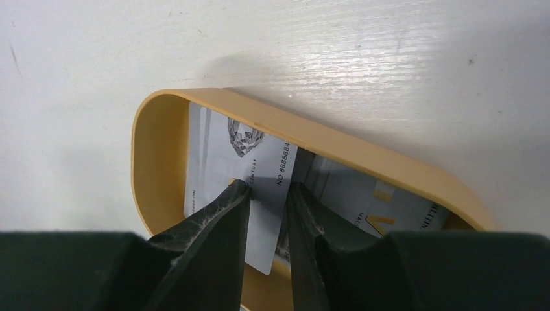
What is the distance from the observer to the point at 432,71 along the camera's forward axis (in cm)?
11.9

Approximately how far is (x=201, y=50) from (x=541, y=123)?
0.175 metres

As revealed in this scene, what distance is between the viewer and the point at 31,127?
33.6 cm

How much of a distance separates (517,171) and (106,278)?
144mm

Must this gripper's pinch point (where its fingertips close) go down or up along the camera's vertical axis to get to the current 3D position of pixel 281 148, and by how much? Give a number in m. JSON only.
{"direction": "up", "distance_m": 0.021}

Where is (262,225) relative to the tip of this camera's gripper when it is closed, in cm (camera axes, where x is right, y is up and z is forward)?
(-0.3, -2.0, 0.1)

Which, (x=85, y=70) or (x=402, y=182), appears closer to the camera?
(x=402, y=182)

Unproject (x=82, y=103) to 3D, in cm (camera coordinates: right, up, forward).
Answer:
(-18.2, 4.9, 26.5)

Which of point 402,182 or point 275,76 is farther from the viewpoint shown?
point 275,76

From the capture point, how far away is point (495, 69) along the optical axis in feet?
0.356

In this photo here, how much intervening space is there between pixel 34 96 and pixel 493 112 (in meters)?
0.415

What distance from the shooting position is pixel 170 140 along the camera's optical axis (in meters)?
0.184

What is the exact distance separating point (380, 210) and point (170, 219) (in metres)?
0.135

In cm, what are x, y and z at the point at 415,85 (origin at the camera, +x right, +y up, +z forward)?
(6.4, 3.1, 12.4)

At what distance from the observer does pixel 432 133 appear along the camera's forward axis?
125 mm

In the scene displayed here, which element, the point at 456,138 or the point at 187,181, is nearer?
the point at 456,138

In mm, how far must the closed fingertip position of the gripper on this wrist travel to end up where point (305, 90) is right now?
56

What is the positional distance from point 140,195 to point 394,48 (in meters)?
0.166

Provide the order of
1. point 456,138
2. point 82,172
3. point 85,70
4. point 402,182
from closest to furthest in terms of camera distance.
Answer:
point 402,182, point 456,138, point 85,70, point 82,172

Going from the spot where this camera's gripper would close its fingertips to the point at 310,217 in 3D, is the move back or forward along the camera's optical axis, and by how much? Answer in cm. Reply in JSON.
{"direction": "back", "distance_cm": 5.6}

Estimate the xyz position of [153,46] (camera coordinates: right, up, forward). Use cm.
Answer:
(-8.6, 7.7, 20.0)

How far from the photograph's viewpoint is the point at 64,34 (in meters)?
0.254

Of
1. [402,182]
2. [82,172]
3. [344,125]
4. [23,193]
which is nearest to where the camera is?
[402,182]

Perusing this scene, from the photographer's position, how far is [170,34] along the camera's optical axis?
18.9 cm

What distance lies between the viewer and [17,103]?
1.118ft

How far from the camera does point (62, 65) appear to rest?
0.268m

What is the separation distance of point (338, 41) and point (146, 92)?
0.498ft
